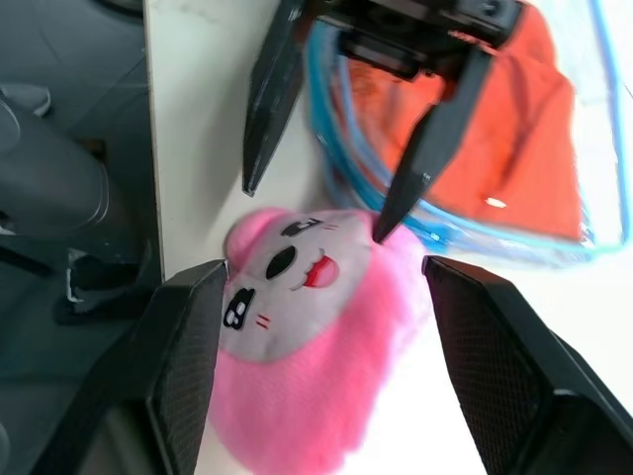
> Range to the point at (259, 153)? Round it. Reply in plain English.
Maybe 0.14 meters.
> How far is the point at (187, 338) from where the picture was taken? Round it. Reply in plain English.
It's about 0.07 meters away.
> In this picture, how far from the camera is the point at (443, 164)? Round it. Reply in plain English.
0.14 meters, roughly.
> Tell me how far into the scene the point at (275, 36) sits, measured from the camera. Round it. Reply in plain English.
0.13 meters, roughly.
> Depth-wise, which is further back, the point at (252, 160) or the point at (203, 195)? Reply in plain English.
Probably the point at (203, 195).
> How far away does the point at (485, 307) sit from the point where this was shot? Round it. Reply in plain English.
Approximately 0.07 meters.
